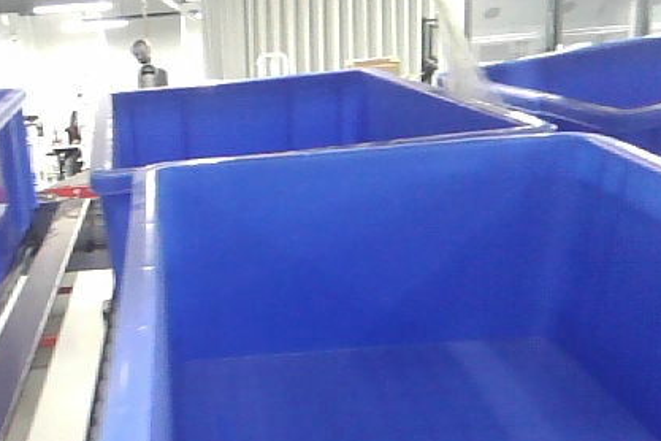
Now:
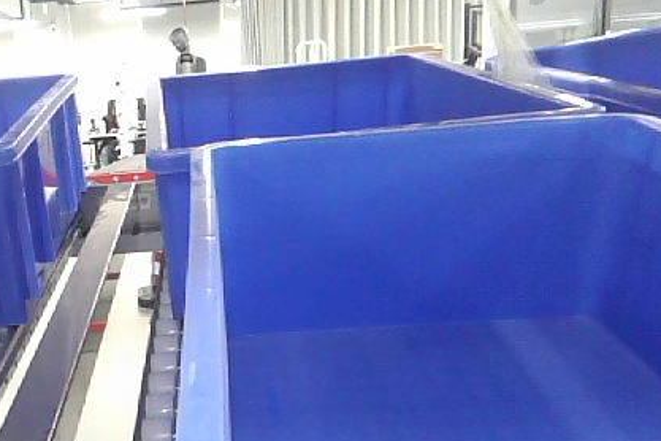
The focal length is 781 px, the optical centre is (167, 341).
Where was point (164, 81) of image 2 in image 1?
[114, 96]
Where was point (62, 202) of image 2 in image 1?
[12, 219]
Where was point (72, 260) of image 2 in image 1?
[22, 280]
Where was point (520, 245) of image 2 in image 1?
[474, 265]
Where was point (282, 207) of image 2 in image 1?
[233, 228]
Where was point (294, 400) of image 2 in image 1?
[245, 429]
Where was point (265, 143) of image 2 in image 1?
[213, 163]
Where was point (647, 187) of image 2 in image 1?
[599, 208]
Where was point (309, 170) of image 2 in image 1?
[259, 190]
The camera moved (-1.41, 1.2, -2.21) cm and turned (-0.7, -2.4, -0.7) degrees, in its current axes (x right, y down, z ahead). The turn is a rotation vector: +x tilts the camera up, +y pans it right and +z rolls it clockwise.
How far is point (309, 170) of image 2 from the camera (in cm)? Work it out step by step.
Same point in image 1: (259, 190)
Lens distortion: small
Without the rotation = (259, 190) rotated by (0.7, 2.4, 0.7) degrees = (295, 181)
Parallax in x = 295 - 309 = -14 px
Pixels from centre = 295 - 167 = 128 px
Depth = (focal length · move right - pixels from centre · move ahead) / parallax = (781 · (-1.41) - 128 · (-2.21)) / (-14) = (-1101.21 - (-282.88)) / (-14) = -818.33 / (-14) = 58.5 cm
